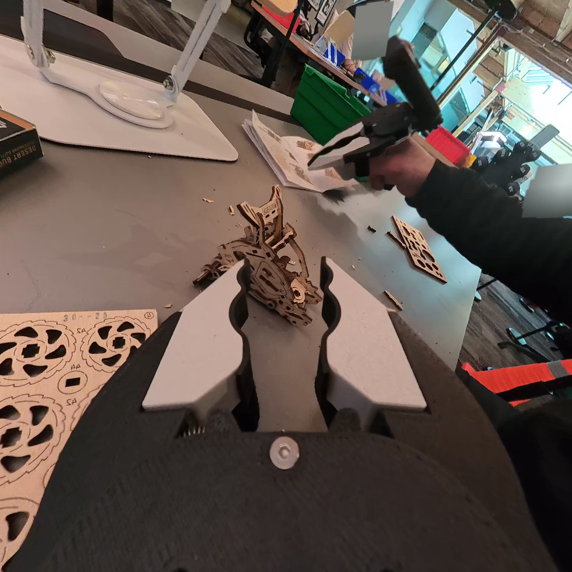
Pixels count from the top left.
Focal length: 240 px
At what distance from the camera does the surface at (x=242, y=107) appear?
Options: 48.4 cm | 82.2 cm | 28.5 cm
48.4 cm

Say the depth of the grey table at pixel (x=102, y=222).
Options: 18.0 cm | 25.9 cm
18.0 cm

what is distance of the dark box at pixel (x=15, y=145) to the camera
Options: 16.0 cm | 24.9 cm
16.0 cm

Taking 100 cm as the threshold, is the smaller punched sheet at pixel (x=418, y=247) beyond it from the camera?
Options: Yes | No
No

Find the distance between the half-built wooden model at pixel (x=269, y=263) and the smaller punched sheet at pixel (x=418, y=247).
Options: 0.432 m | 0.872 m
0.432 m

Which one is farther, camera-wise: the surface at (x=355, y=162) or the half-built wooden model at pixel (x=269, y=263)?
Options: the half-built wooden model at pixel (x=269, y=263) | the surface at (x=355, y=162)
the surface at (x=355, y=162)

